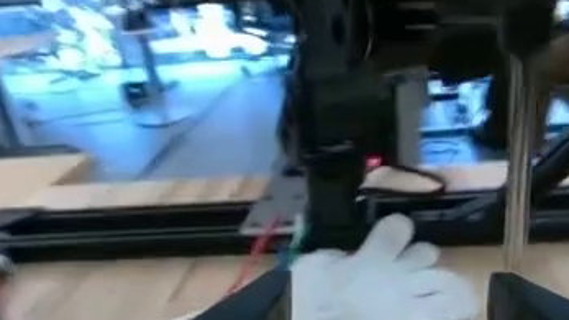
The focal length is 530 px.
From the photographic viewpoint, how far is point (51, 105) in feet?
14.46

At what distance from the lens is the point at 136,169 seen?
3.05 meters

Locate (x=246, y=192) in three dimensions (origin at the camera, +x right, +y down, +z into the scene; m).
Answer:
(-0.040, 0.037, 0.588)

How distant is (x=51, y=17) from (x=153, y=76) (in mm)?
813

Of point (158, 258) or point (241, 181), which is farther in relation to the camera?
point (241, 181)

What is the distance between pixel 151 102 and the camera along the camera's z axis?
4275 mm

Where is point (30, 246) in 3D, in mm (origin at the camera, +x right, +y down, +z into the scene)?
(-242, 85, 533)

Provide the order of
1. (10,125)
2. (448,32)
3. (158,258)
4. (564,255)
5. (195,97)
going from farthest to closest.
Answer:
(195,97)
(10,125)
(158,258)
(564,255)
(448,32)

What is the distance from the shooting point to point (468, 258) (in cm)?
42.4

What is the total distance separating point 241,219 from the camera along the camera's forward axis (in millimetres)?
515

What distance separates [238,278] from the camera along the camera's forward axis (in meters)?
0.43

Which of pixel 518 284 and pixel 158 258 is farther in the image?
pixel 158 258

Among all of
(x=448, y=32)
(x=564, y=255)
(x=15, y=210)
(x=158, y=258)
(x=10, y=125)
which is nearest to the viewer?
(x=448, y=32)

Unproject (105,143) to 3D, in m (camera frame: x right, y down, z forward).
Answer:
(-1.140, -0.096, 3.593)

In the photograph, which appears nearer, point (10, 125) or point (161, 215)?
point (161, 215)

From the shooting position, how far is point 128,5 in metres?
4.22

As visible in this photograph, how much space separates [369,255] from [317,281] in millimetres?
54

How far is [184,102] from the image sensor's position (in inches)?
166.07

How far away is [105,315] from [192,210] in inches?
5.60

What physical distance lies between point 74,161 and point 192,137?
2.60m

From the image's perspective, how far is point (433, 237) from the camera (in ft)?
1.47

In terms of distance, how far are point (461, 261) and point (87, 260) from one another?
0.35 metres

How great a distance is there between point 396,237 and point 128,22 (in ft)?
13.71
